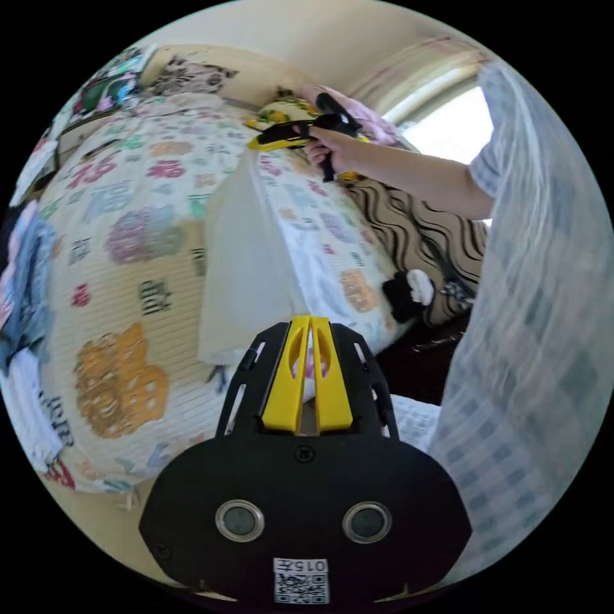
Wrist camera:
1. Has the surface at (338, 236) got more than 30 centimeters of space between it and the camera? Reply YES or NO.
YES
2. Find the difference in distance from the camera, the surface at (466, 304) versus the surface at (299, 225). Use cm. Reply in plain English.
Around 18.5 centimeters deeper.
3. Next: the surface at (332, 423) or the surface at (320, 240), which is closer to the camera? Reply in plain English.
Closer: the surface at (332, 423)
4. In terms of distance to the camera, which is greater: the surface at (187, 226) or the surface at (446, 270)? Reply in plain English.
the surface at (446, 270)
5. Please give distance of the surface at (332, 423) from the surface at (187, 226). Use cm. Reply in plain English.
About 45.5 centimeters apart.
